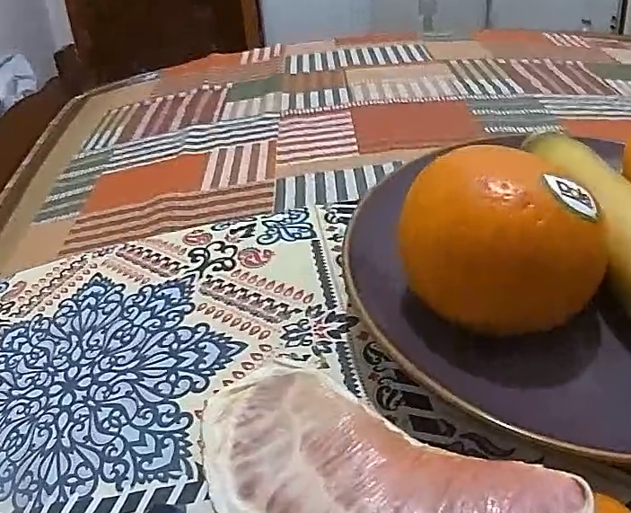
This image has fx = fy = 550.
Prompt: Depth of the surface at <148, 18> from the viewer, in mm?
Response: 2422 millimeters

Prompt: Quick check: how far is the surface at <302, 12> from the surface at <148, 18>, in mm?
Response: 930 millimeters

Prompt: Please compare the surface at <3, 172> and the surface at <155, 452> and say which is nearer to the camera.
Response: the surface at <155, 452>

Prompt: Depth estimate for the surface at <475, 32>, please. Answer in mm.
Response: 1193 millimeters

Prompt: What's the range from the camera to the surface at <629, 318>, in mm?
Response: 172 millimeters

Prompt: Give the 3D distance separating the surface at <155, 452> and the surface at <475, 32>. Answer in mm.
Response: 1254 millimeters

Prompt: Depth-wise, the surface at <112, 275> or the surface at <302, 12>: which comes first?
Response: the surface at <112, 275>

